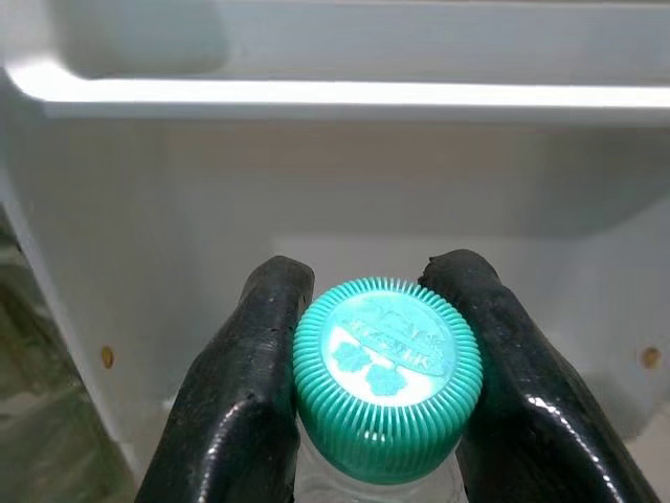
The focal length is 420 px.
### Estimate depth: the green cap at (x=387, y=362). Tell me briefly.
The green cap at (x=387, y=362) appears at a camera distance of 6.6 cm.

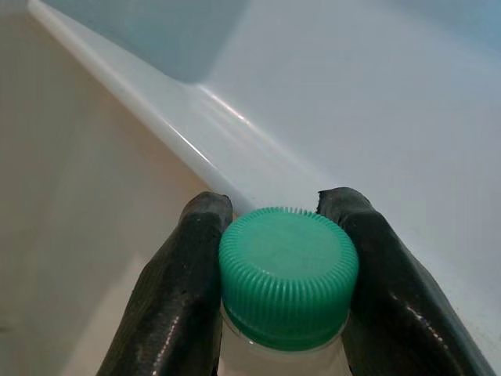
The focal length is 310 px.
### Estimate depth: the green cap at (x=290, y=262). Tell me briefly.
The green cap at (x=290, y=262) appears at a camera distance of 6.4 cm.

